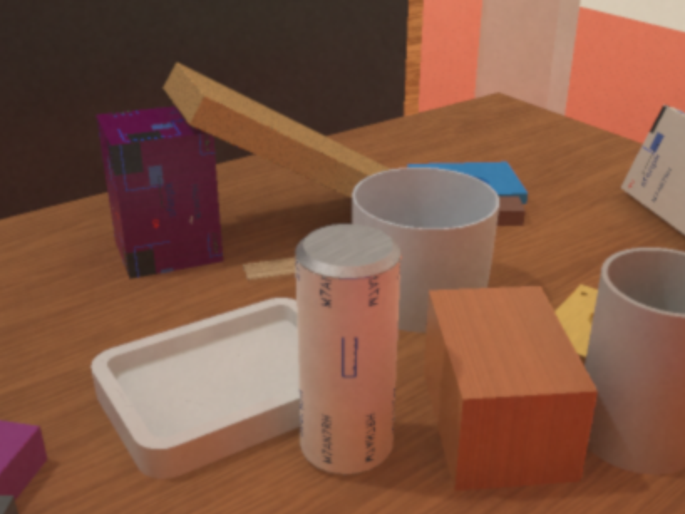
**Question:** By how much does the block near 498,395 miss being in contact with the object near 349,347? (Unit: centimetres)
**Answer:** 2.9

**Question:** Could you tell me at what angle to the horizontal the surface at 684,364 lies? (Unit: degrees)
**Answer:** 90

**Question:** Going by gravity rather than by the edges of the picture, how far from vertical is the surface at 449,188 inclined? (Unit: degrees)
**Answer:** 1

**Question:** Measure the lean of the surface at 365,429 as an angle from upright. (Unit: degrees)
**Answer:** 0

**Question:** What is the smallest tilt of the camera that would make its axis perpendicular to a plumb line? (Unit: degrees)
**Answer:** 29

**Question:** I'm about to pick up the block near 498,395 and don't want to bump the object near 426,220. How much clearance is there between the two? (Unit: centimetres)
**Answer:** 4.3

